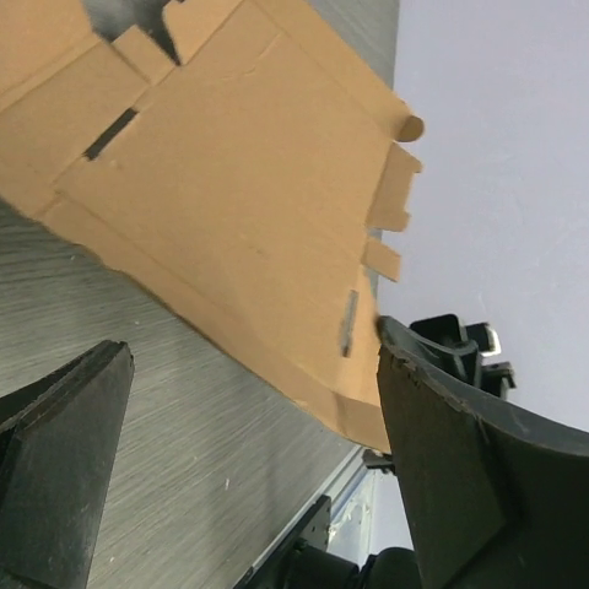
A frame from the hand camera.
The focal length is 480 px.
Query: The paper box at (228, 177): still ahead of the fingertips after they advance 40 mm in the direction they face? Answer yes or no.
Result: yes
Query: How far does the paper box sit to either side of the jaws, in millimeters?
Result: left 11 mm
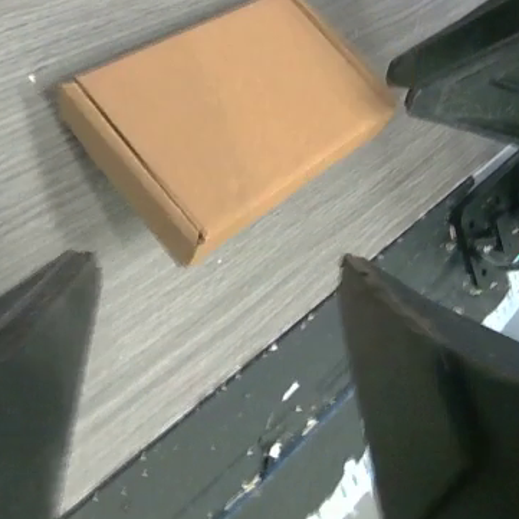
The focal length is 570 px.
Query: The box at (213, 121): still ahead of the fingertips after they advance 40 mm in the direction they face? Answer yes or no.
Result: yes
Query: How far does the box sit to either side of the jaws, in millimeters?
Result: left 2 mm
